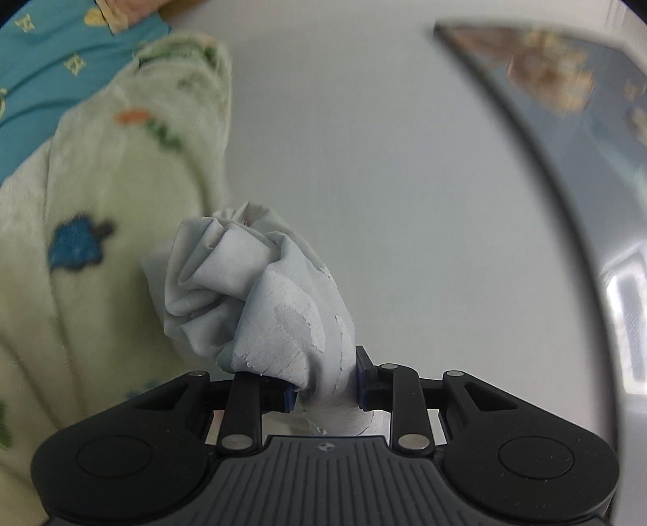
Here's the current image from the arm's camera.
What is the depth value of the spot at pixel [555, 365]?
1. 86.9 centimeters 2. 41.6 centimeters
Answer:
2
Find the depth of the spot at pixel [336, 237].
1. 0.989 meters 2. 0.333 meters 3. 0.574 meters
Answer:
3
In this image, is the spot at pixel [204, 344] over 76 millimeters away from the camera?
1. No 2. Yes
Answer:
2
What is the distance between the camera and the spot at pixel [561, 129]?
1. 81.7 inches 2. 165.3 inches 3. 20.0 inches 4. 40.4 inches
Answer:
3
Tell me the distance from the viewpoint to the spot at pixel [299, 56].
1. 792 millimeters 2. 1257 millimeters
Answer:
1
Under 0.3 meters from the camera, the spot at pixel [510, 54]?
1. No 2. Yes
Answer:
1
